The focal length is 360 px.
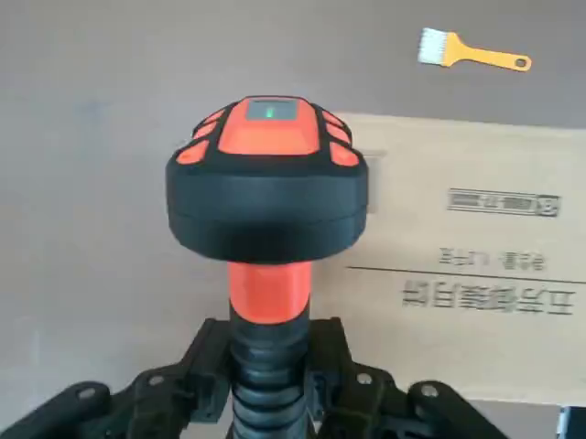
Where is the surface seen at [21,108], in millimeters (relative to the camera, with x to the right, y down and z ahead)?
(-364, -153, 466)

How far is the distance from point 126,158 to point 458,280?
0.427 metres

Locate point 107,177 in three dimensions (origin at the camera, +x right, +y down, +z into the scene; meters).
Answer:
(-0.253, -0.061, 0.474)

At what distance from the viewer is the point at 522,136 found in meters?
0.236

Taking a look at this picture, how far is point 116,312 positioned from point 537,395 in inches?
19.10

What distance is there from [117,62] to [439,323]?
0.487 m

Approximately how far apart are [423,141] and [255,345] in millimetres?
186

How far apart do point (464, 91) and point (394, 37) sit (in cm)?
11.7

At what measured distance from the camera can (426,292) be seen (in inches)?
9.61

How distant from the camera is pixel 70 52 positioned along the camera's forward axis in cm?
46.0

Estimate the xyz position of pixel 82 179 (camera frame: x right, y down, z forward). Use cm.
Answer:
(-28.7, -5.9, 47.4)

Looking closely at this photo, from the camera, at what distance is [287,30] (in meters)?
0.457

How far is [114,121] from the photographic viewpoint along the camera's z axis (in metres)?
0.468

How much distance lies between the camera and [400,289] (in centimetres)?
24.4

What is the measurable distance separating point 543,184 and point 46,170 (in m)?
0.558

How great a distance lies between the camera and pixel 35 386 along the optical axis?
50.2cm

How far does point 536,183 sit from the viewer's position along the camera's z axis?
23.8 centimetres

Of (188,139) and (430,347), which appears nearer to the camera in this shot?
(430,347)

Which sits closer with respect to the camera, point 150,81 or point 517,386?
point 517,386

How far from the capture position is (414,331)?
0.247 meters

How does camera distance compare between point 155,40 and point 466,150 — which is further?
point 155,40
